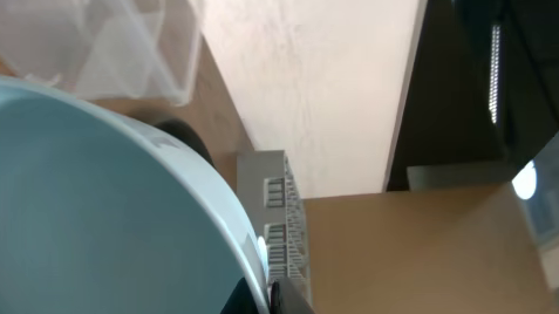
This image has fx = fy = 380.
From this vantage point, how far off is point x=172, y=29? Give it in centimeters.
30.1 cm.
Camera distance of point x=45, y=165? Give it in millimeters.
117 mm.
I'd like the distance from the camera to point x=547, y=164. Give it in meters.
2.846 m.
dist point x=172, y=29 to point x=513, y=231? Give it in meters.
1.226 m.
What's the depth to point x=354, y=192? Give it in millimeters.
1291 mm.
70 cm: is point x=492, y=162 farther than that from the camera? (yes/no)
Yes.
